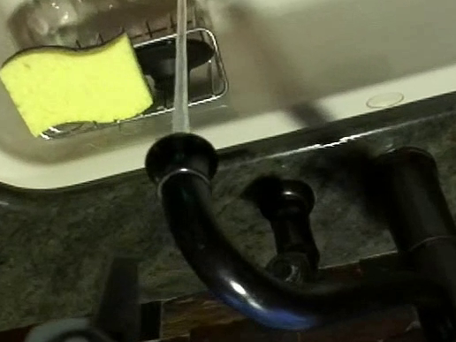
Input: What's the yellow sponge's width?
Output: Something like 65 mm.
Input: Give an estimate of the overall length of the yellow sponge.
Output: My estimate is 116 mm.
